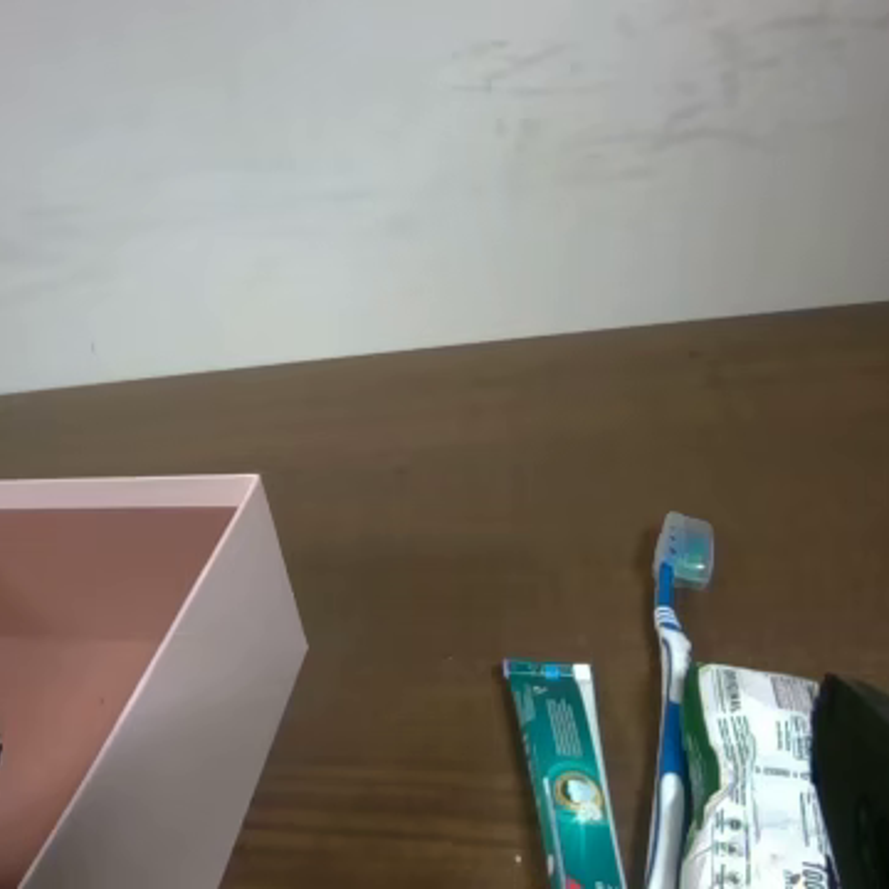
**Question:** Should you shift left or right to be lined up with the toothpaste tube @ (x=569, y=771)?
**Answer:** I'm going with right.

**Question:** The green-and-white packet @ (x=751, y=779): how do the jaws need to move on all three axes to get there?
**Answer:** 4.4 inches to the right, 4.5 inches down and 3.9 inches forward to reach the green-and-white packet @ (x=751, y=779).

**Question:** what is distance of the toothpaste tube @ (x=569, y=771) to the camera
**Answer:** 10.2 inches from the camera.

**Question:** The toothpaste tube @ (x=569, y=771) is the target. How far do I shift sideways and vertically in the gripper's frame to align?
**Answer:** The alignment correction needed for the toothpaste tube @ (x=569, y=771) in the gripper's own frame is 2.6 inches to the right and 5.3 inches down.

